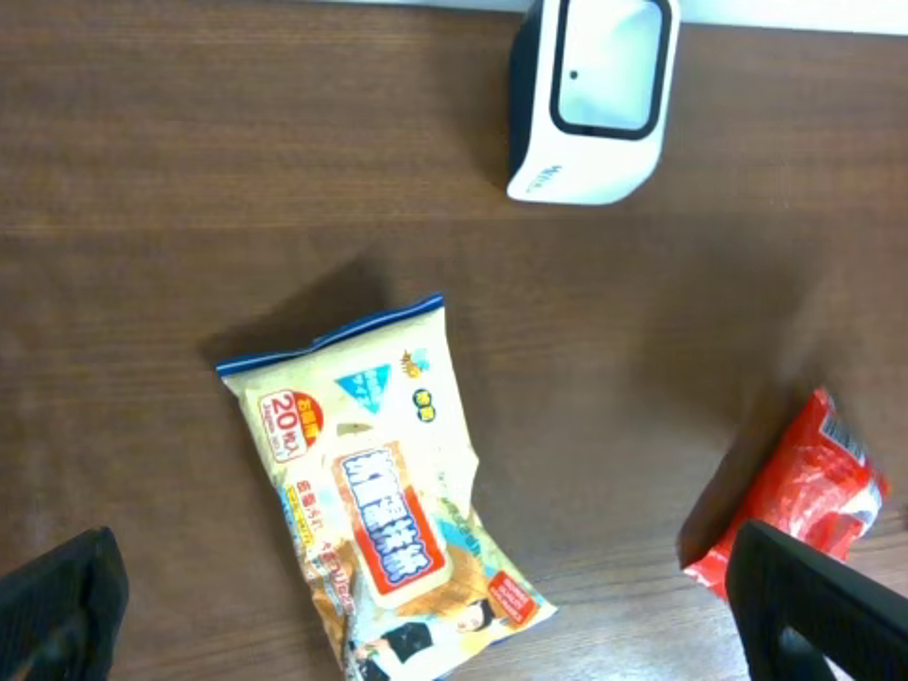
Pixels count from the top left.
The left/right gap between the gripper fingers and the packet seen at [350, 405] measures 0.046 m left.
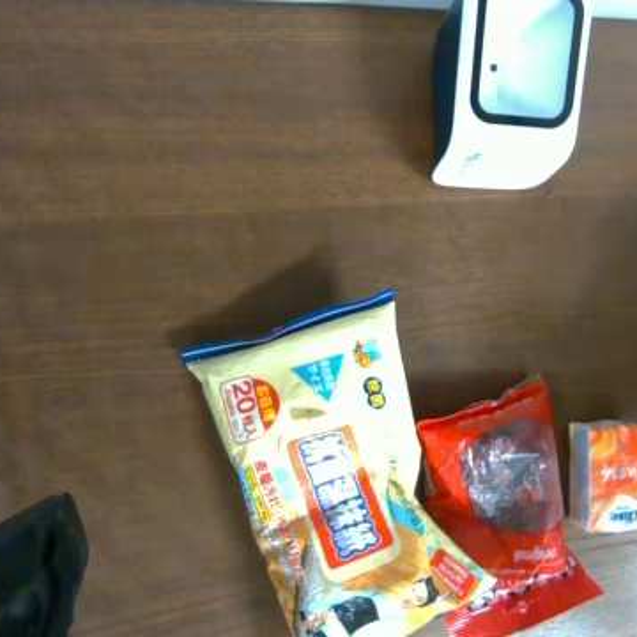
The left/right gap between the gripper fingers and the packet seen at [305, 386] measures 0.041 m left.
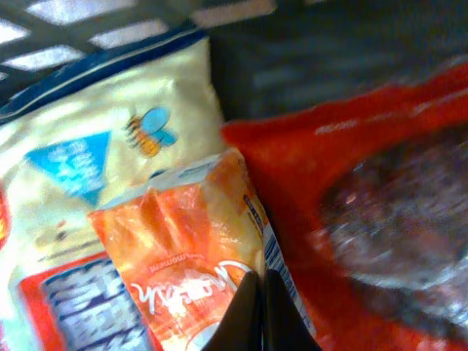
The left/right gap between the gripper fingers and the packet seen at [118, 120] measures 0.052 m left.
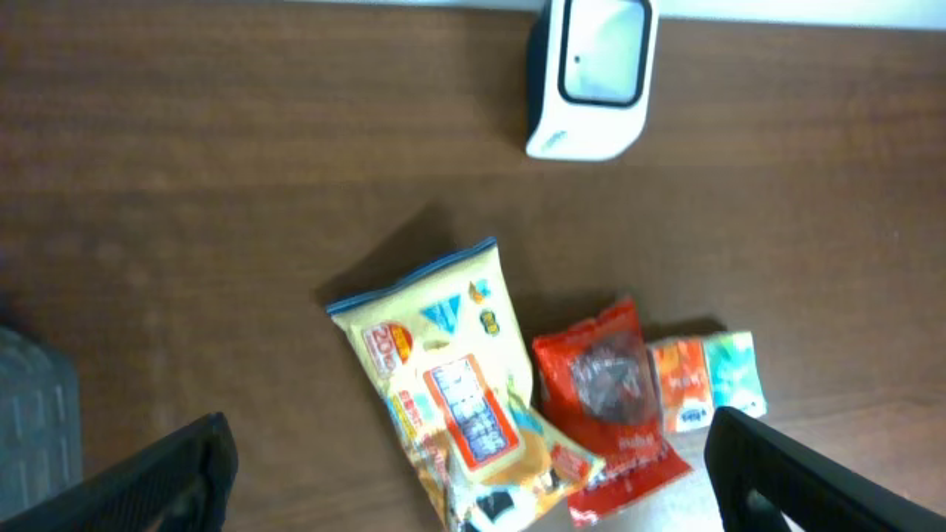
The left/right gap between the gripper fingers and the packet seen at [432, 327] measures 0.031 m left.
